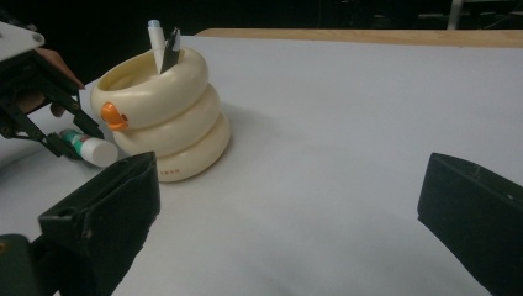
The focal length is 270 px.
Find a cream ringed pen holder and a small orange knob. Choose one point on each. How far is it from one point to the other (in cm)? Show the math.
Cream ringed pen holder: pixel (158, 110), depth ≈ 20.1 cm
Small orange knob: pixel (115, 120), depth ≈ 19.6 cm
Gap in the image plane ≈ 3.1 cm
Depth gap = 20.1 − 19.6 = 0.5 cm
Distance = √(gap in the image plane² + depth gap²) = √(3.1² + 0.5²) = 3.1 cm
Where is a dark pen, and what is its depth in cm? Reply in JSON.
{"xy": [172, 53], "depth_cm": 20.5}
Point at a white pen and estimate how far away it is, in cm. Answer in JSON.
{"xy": [157, 37], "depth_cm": 24.2}
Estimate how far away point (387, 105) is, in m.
0.267
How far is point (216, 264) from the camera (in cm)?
18.4
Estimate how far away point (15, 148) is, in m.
0.403
